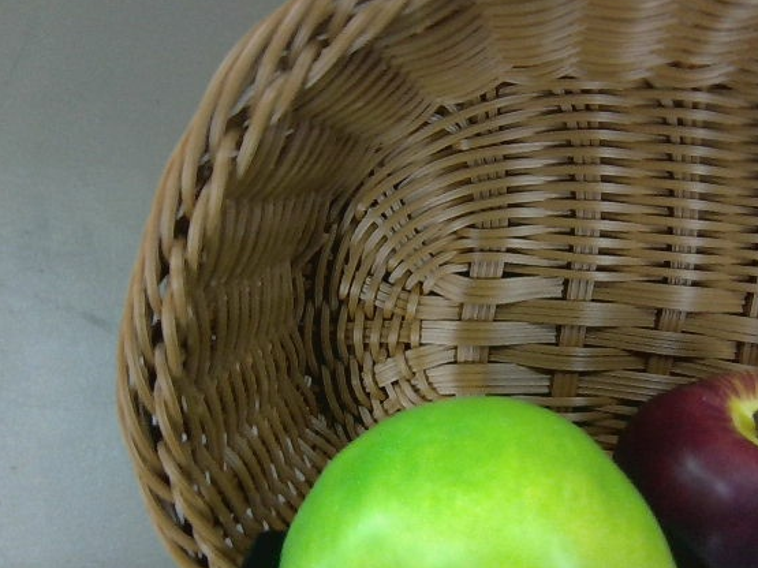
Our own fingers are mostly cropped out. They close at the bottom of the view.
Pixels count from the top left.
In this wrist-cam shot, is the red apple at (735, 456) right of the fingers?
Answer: yes
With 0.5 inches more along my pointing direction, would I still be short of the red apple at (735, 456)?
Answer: yes
